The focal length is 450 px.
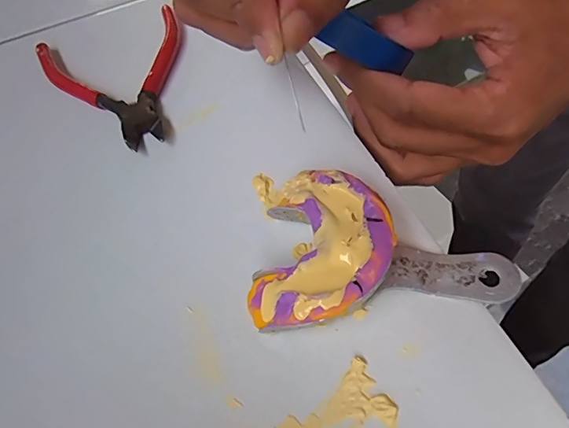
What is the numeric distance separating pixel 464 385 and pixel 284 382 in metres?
0.06

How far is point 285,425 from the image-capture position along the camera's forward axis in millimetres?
152

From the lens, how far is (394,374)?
0.514 ft

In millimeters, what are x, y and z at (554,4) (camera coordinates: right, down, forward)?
(116, -90, 192)

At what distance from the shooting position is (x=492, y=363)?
155 millimetres

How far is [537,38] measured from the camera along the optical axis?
0.623ft

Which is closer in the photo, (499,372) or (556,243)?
(499,372)

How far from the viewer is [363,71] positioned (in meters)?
0.20

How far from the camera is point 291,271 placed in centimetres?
16.3

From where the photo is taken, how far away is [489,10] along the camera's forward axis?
192 millimetres

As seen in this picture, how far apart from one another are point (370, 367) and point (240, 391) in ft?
0.15

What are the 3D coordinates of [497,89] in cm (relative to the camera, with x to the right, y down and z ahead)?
(9.0, -5.3, 18.8)

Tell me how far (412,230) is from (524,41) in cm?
9.5

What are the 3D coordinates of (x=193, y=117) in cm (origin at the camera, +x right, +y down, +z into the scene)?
(-5.0, -5.3, 24.4)

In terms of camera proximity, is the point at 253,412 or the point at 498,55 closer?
the point at 253,412

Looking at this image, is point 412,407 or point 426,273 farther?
point 426,273

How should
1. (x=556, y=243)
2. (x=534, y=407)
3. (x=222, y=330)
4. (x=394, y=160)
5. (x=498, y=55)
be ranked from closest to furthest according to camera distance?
(x=534, y=407), (x=222, y=330), (x=498, y=55), (x=394, y=160), (x=556, y=243)

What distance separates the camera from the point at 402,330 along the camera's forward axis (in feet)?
0.54

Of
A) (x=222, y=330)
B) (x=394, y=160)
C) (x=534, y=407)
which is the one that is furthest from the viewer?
(x=394, y=160)

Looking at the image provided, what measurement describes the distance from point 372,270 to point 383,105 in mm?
83

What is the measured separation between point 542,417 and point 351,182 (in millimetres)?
102

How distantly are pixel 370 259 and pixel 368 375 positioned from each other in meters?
0.04

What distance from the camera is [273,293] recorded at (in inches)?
6.36
